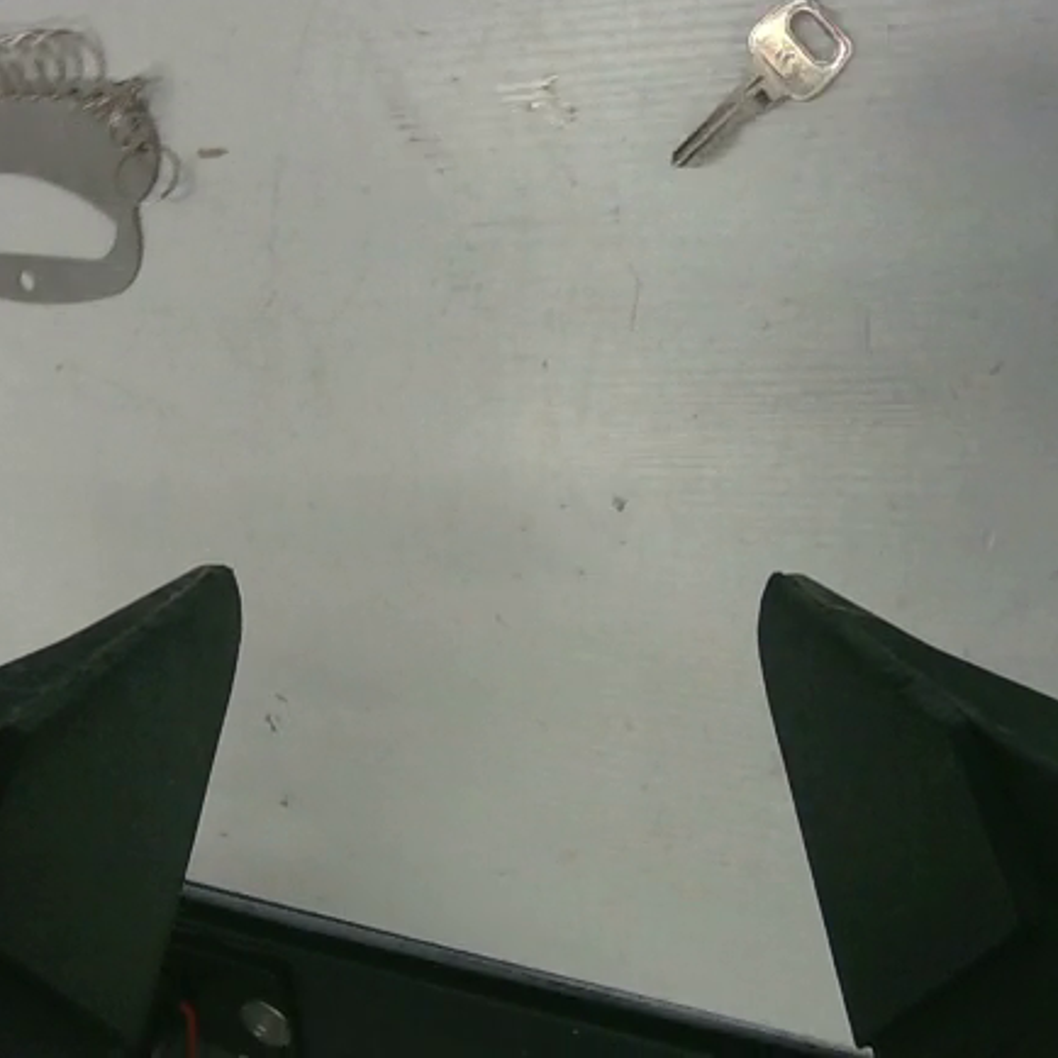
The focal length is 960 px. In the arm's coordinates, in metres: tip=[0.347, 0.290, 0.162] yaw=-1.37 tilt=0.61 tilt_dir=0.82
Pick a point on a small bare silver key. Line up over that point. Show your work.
Small bare silver key: pixel (791, 71)
Where the gripper would land: (712, 342)
Error right in the picture ≈ 0.016 m
Error up in the picture ≈ 0.077 m
Picture right, in the arm's axes = (cos(yaw), sin(yaw)) = (cos(-1.37), sin(-1.37)) = (0.199, -0.980)
Picture up, in the arm's axes = (-sin(yaw), cos(yaw)) = (0.980, 0.199)
Move = error right * picture right + error up * picture up = 0.016 * (0.199, -0.980) + 0.077 * (0.980, 0.199) = (0.079, 0.000) m
New position = tip + move = (0.347, 0.290) + (0.079, 0.000) = (0.426, 0.290) m
Distance to move = sqrt(0.079^2 + 0.000^2) = 0.079 m
Lined up before the move (within 0.02 m)? 0.079 >= 0.02, so no
